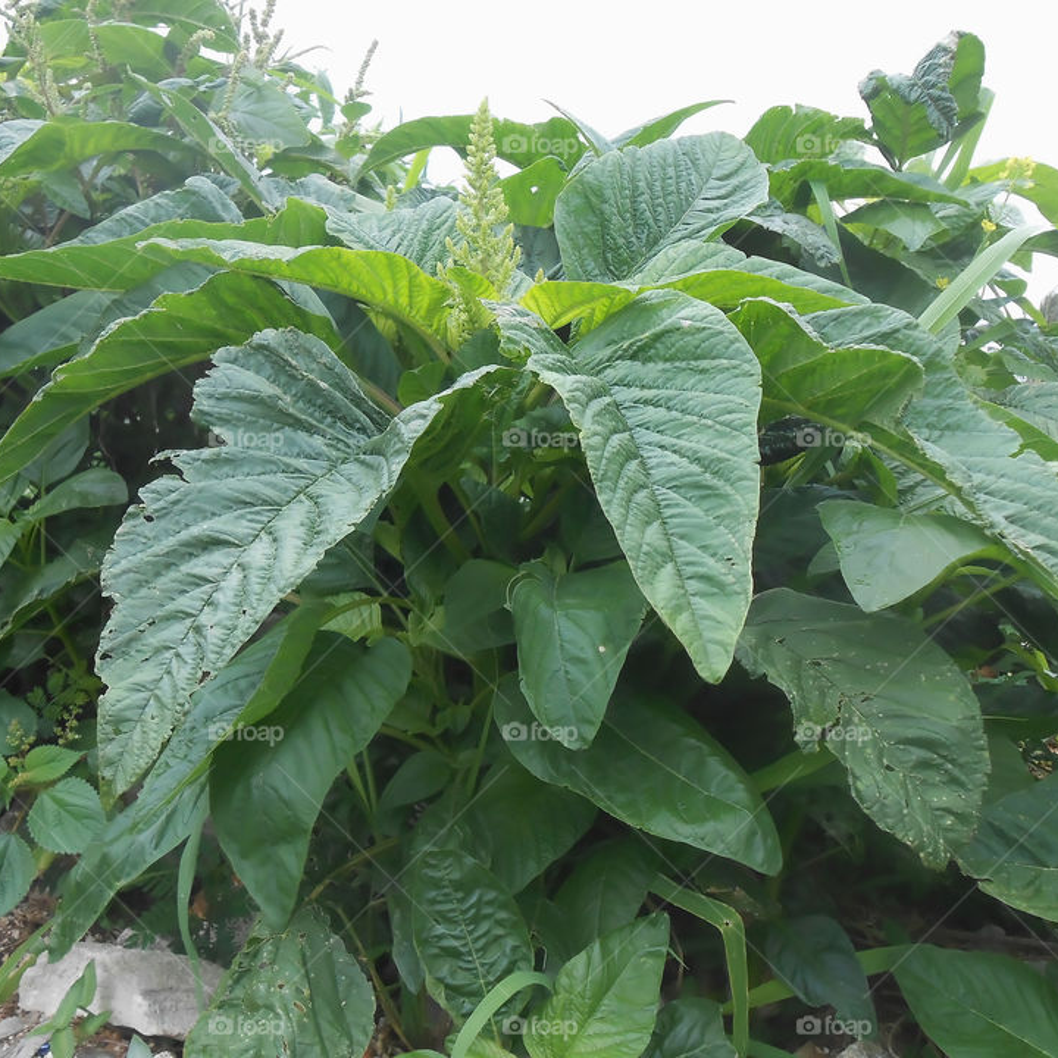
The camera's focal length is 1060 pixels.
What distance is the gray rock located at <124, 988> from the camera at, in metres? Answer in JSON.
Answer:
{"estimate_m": 0.689}
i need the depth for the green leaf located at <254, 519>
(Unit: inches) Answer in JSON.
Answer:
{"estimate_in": 18.7}
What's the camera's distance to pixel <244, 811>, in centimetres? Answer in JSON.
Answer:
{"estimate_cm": 54.5}
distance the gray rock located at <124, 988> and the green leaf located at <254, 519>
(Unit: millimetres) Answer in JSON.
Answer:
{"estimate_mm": 396}
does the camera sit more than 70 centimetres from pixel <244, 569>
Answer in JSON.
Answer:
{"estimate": false}
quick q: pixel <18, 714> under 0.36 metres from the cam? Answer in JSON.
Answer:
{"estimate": false}
